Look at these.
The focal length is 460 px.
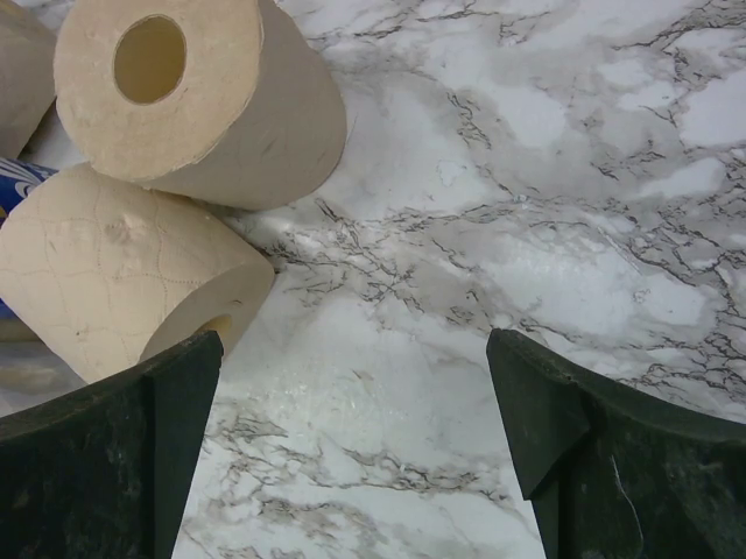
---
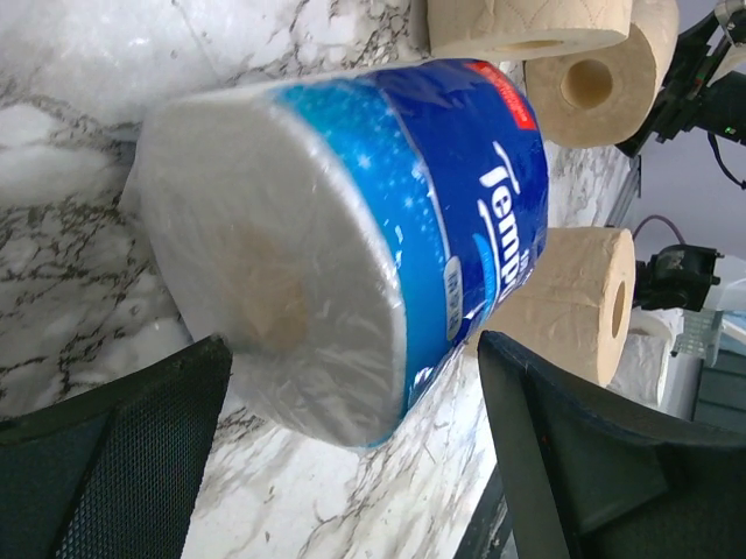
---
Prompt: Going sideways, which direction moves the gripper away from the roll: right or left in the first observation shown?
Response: right

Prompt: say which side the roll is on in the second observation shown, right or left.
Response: right

